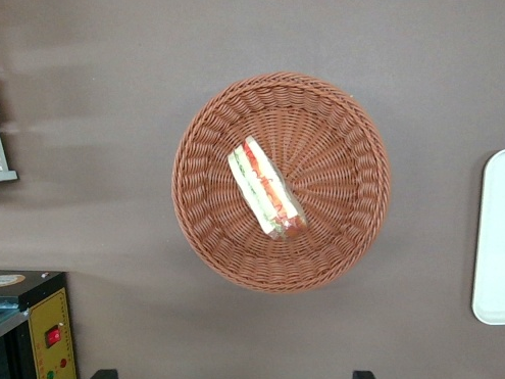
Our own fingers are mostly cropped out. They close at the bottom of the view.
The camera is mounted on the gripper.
### how far ahead of the gripper tips is the sandwich at (265, 189) along its axis
(in centimetres)
It's 33.7 centimetres.

### distance from fingertips to the basket at (205, 234)? (in centimetres)
Around 42.0 centimetres, I'd say.

### So is the sandwich at (265, 189) left of the fingers, or right of them?
That's right.

